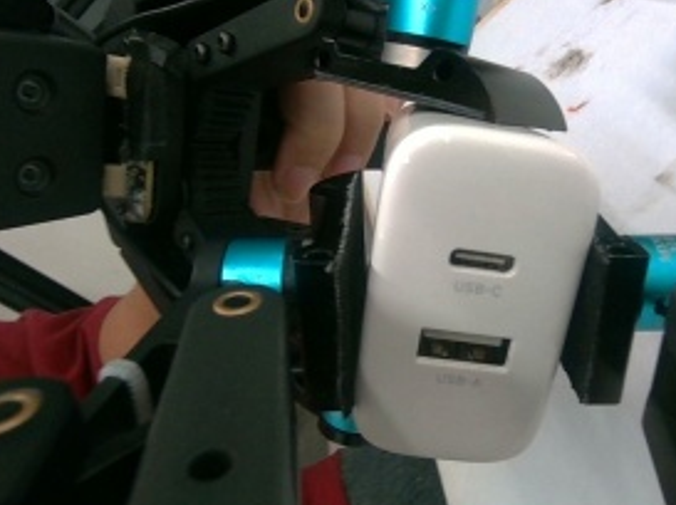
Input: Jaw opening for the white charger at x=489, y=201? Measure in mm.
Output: 33 millimetres.
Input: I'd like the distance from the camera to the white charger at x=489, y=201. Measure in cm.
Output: 8.2 centimetres.
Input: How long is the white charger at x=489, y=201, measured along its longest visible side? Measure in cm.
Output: 5.7 centimetres.
